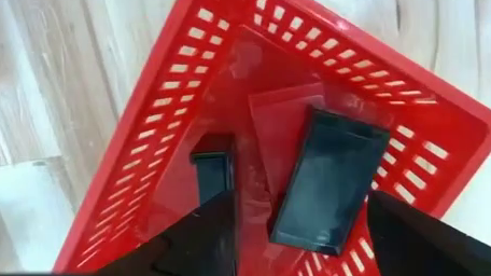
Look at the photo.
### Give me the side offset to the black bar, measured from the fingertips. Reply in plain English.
Laterally, the black bar lies away from the gripper tips by 1.4 cm right.

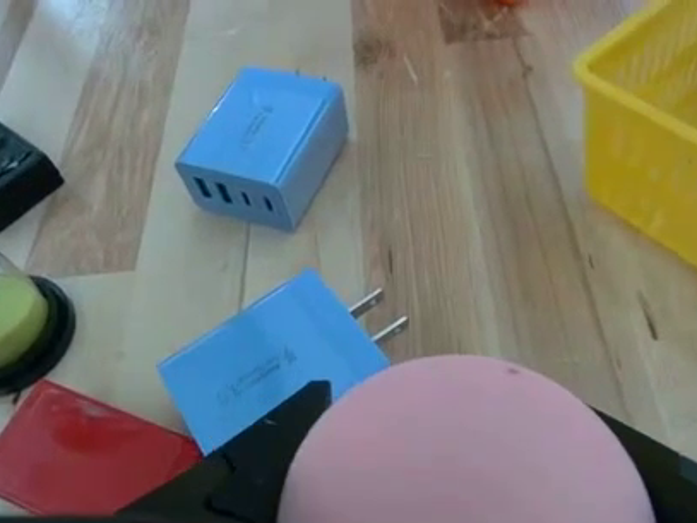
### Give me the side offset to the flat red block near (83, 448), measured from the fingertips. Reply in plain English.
Laterally, the flat red block near (83, 448) lies away from the gripper tips by 9.6 cm left.

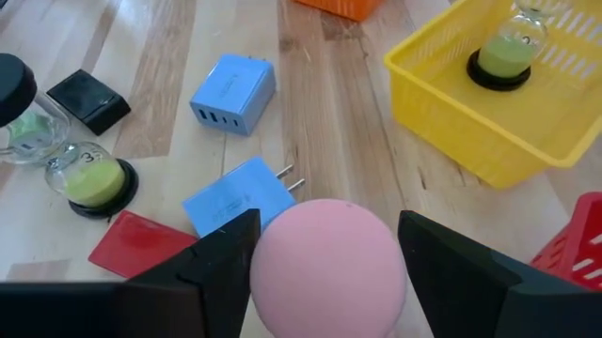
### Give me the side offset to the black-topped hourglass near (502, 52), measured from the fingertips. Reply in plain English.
Laterally, the black-topped hourglass near (502, 52) lies away from the gripper tips by 13.7 cm right.

